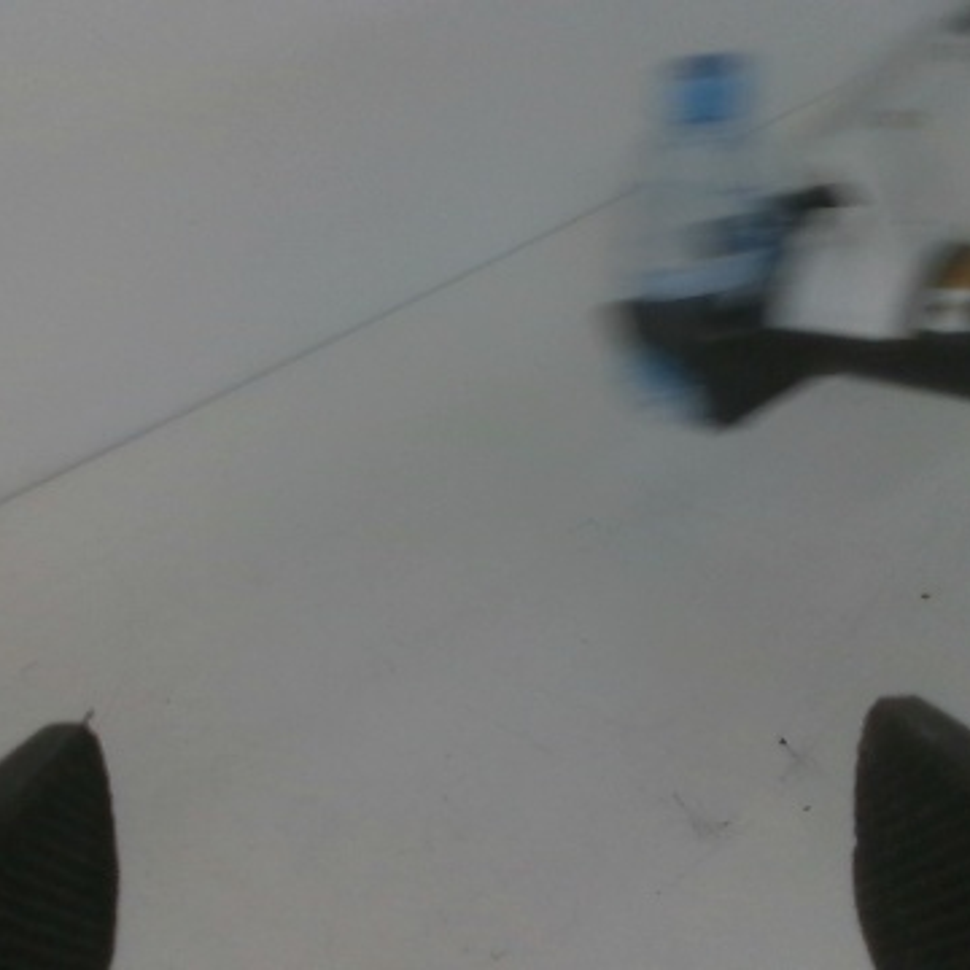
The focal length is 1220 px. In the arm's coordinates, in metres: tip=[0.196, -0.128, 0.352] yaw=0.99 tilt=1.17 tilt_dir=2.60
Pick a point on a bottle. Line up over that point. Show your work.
Bottle: pixel (693, 219)
Going straight down, the gripper lands: below the image
Error right in the image ~ 0.080 m
Error up in the image ~ 0.352 m
Image right, in the arm's axes = (cos(yaw), sin(yaw)) = (cos(0.99), sin(0.99)) = (0.549, 0.836)
Image up, in the arm's axes = (-sin(yaw), cos(yaw)) = (-0.836, 0.549)
Move = error right * image right + error up * image up = 0.080 * (0.549, 0.836) + 0.352 * (-0.836, 0.549) = (-0.250, 0.260) m
New position = tip + move = (0.196, -0.128) + (-0.250, 0.260) = (-0.054, 0.132) m
Length of the move = sqrt((-0.250)**2 + 0.260**2) = 0.361 m
Lined up before the move (within 0.02 m)? 0.361 >= 0.02, so no
